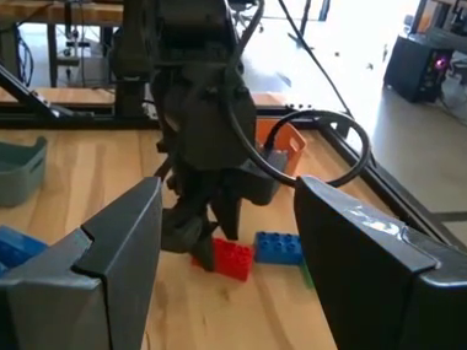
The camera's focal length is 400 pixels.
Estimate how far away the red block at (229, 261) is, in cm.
43.8
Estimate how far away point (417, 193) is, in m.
2.090
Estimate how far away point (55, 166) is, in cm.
58.9
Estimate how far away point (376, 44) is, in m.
4.046
